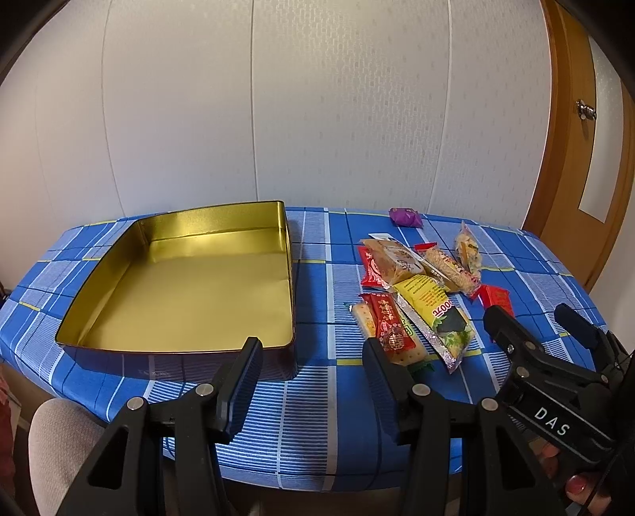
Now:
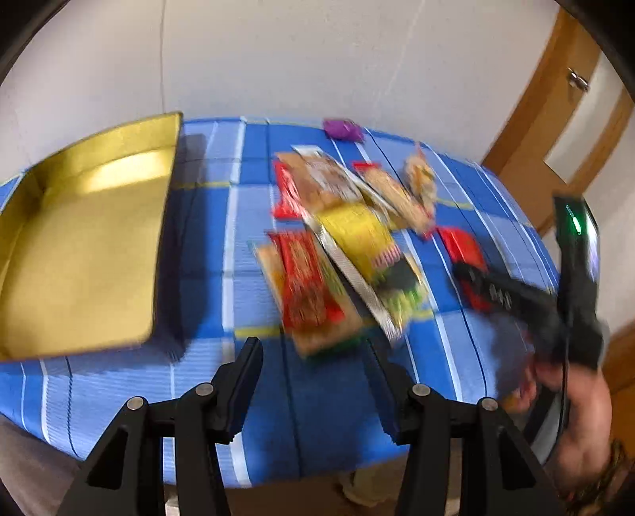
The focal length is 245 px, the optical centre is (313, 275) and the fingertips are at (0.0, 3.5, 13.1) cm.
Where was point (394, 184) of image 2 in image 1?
[446, 259]
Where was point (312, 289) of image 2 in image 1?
[396, 329]
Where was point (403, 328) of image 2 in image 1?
[456, 358]
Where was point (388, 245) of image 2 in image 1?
[444, 301]
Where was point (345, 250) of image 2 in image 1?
[413, 306]
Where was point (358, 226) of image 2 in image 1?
[422, 289]
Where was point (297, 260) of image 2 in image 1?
[384, 311]
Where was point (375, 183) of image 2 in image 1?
[432, 260]
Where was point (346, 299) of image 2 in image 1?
[416, 338]
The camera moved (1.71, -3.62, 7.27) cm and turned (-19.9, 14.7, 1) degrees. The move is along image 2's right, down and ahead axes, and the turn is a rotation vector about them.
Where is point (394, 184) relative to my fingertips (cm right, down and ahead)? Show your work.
Match in image 1: (446, 259)
Lens distortion: too large to triangulate
Estimated depth ≈ 23.7 cm
Right of the camera ≈ 8.6 cm
Down from the camera ≈ -9.6 cm
From the fingertips = (right, down, depth) − fingertips = (8.6, -9.6, 23.7) − (0.0, 3.5, 13.1) = (8.6, -13.1, 10.6) cm
Is that point where the fingertips would close? no
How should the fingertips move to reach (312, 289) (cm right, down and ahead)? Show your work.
Match in image 1: (396, 329)
Lens distortion: too large to triangulate
Estimated depth ≈ 14.5 cm
Right of the camera = (x − centre x) × depth / focal length = (312 − 313) × 14.5 / 245 = -0.1 cm
Down from the camera = (y − centre y) × depth / focal length = (289 − 275) × 14.5 / 245 = 0.8 cm
From the fingertips = (right, down, depth) − fingertips = (-0.1, 0.8, 14.5) − (0.0, 3.5, 13.1) = (-0.1, -2.7, 1.4) cm
Is that point where the fingertips would close? no
